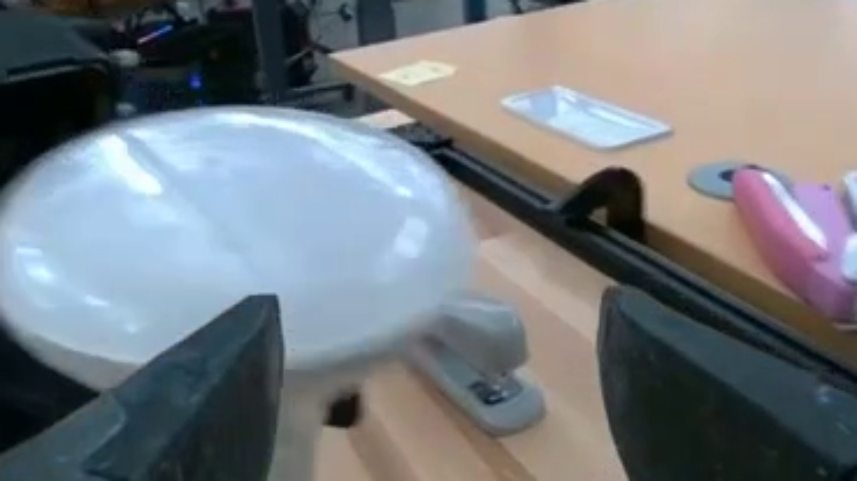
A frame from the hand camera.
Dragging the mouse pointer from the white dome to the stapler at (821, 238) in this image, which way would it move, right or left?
right
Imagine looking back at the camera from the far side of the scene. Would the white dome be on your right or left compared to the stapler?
right
